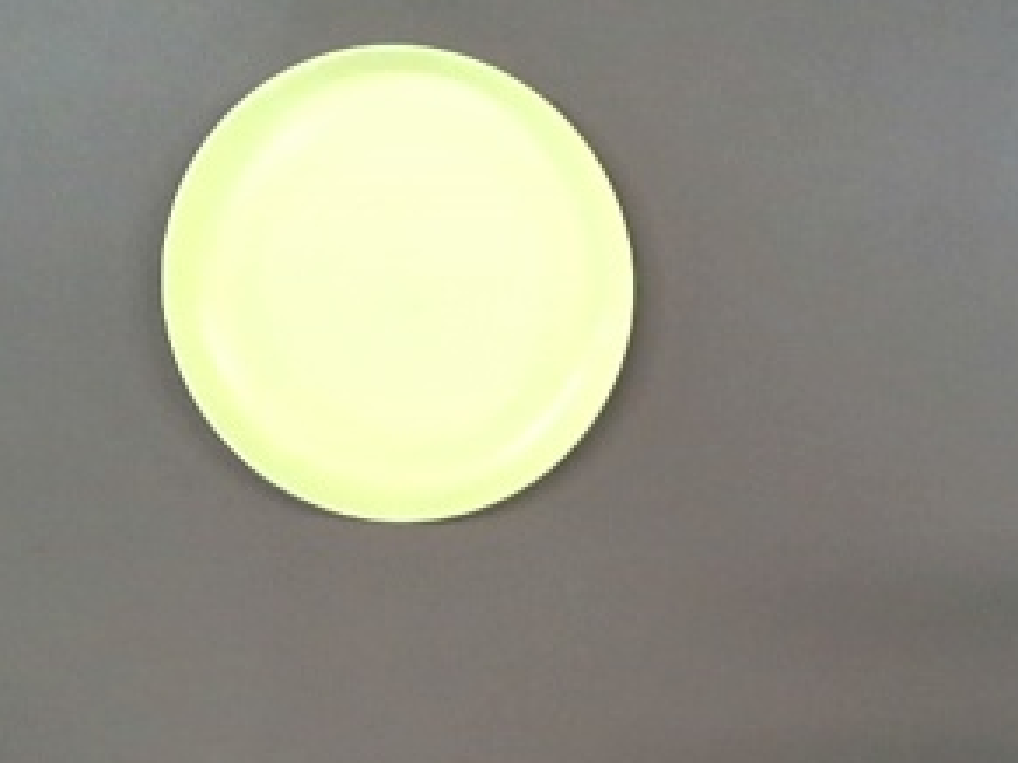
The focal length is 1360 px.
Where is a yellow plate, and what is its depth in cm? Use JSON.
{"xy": [393, 243], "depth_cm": 54.2}
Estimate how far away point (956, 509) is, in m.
0.58
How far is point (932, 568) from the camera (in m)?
0.59
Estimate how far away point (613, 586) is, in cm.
58.4
